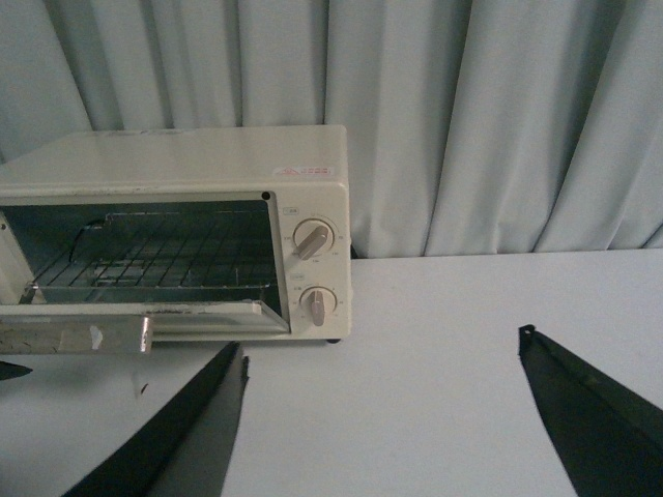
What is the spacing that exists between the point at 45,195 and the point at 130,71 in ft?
0.675

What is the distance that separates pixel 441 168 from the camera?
543 mm

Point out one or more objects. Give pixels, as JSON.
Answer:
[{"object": "oven", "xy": [206, 167]}]

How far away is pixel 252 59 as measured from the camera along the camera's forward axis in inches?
18.26

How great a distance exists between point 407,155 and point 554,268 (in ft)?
0.922

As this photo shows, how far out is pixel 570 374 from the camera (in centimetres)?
8.1

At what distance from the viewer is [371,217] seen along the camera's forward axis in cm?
58.0

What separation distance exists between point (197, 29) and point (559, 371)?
49.5 centimetres

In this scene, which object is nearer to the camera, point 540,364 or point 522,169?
point 540,364

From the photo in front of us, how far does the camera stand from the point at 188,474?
70 millimetres

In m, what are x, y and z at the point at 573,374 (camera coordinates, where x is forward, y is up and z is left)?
(0.080, -0.024, -0.047)

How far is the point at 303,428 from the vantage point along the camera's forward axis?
38.3 cm

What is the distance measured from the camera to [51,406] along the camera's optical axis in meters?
0.404

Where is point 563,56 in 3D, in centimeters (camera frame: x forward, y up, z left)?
(47.1, 22.8, -26.6)

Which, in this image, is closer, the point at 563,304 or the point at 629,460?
the point at 629,460

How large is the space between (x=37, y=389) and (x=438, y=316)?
0.452 meters

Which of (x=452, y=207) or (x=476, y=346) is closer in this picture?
(x=476, y=346)

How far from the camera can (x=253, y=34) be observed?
44.9cm
